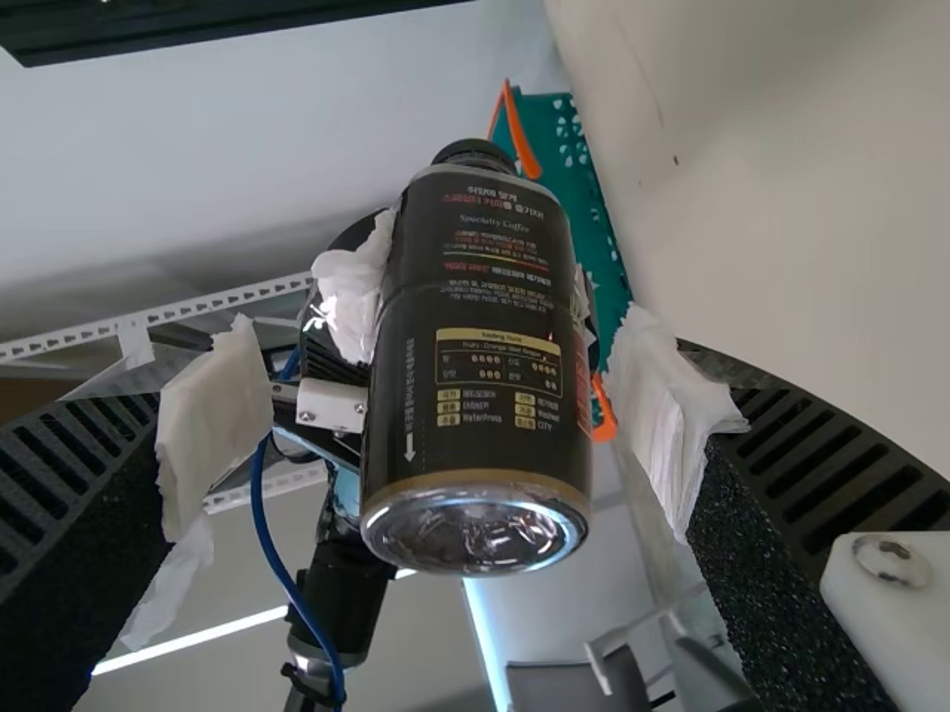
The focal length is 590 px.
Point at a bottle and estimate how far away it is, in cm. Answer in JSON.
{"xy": [478, 371], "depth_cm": 15.0}
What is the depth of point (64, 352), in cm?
122.0
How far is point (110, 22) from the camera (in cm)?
46.6
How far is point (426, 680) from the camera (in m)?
2.37
